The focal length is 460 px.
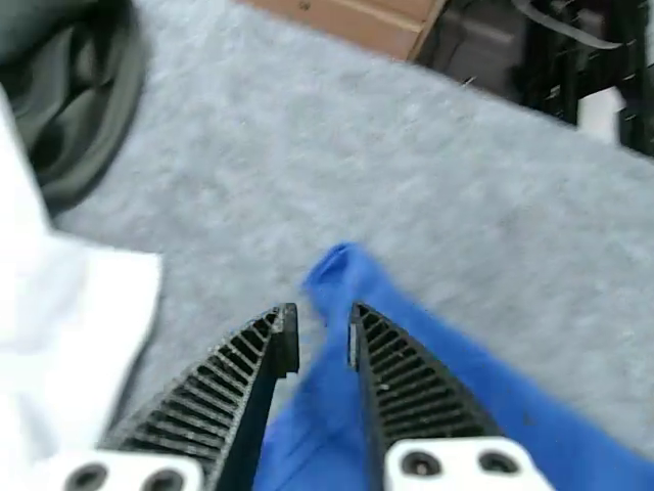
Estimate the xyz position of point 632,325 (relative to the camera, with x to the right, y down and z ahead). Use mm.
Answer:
(137, 37, 202)

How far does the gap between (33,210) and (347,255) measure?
11.8cm

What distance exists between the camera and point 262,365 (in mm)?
106

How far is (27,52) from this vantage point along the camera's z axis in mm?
193

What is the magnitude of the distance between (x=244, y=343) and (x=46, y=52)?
6.28 inches

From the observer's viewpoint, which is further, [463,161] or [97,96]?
[463,161]

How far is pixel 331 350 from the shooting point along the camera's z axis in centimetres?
17.4

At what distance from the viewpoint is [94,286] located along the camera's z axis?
0.170 m

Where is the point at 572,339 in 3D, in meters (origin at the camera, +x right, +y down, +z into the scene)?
(0.108, 0.041, 0.196)

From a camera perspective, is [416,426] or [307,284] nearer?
[416,426]

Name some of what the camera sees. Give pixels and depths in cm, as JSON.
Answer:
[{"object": "brown box", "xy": [347, 19], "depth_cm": 76.8}]

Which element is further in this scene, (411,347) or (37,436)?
(37,436)

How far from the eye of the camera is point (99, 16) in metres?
0.206

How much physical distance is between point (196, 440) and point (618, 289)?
20.1cm

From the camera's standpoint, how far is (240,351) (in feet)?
0.362

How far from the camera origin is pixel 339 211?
0.199m

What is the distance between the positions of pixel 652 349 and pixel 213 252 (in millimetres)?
191

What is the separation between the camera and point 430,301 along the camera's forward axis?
191 millimetres
